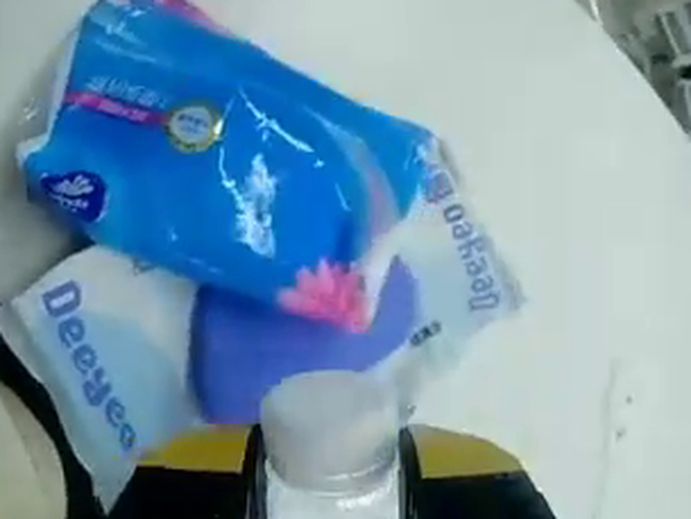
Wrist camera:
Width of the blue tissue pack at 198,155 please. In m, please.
about 0.07 meters
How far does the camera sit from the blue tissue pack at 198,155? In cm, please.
about 14 centimeters
